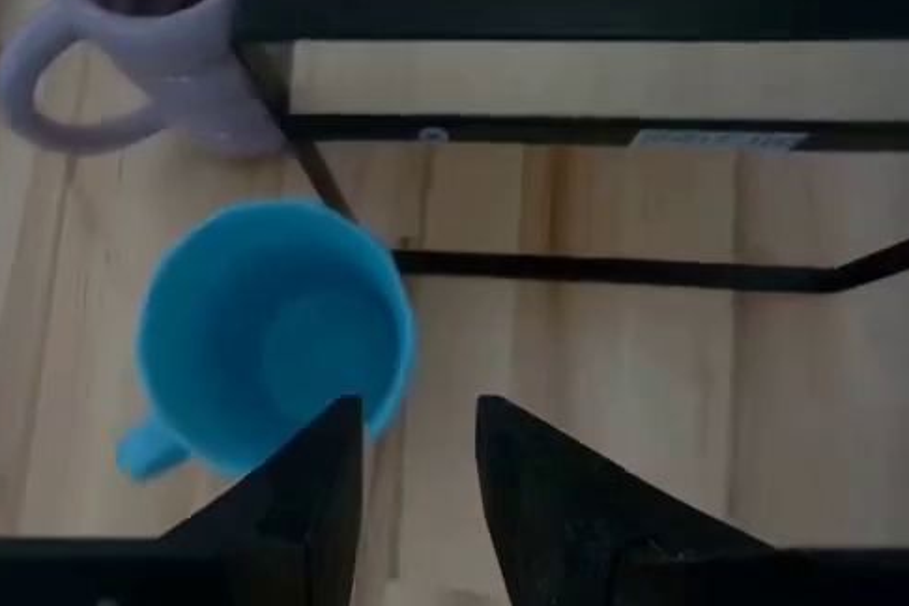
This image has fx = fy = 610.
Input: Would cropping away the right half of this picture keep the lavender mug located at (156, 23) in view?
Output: yes
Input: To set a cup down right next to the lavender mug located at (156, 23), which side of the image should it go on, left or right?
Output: left
